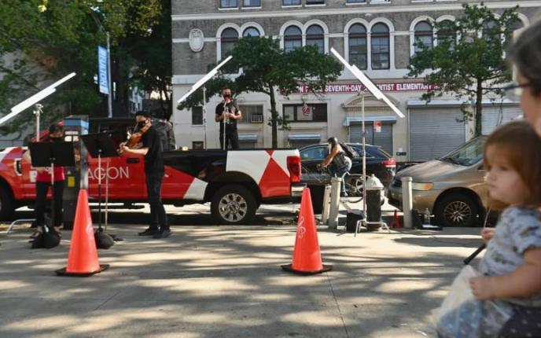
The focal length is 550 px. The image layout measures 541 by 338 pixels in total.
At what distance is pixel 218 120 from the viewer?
12.0m

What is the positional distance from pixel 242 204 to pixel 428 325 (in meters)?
6.49

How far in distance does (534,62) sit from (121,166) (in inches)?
388

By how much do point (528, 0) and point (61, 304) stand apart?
3529cm

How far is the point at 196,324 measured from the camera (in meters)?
4.42

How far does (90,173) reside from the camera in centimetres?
1071

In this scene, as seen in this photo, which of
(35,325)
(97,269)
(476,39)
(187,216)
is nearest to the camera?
(35,325)

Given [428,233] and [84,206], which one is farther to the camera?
[428,233]

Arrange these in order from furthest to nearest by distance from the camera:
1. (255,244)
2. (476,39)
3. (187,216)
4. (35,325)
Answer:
1. (476,39)
2. (187,216)
3. (255,244)
4. (35,325)

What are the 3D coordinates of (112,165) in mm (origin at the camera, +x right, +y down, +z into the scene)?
(-3071, -69, 10583)

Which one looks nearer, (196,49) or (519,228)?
(519,228)

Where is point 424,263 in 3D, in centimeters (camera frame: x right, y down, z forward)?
(189, 116, 675)

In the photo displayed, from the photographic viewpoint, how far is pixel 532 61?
4.49ft

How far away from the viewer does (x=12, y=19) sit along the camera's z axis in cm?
1323

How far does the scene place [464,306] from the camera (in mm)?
1755

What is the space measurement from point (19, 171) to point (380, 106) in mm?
26438

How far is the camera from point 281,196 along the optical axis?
1055 cm

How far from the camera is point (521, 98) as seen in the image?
1479 millimetres

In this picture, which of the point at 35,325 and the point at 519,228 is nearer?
the point at 519,228

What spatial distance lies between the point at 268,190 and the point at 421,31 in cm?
2709

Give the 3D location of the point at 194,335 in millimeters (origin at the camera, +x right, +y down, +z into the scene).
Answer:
(-577, 1263, 4159)

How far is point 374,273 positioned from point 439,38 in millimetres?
22495

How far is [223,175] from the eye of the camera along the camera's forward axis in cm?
1051
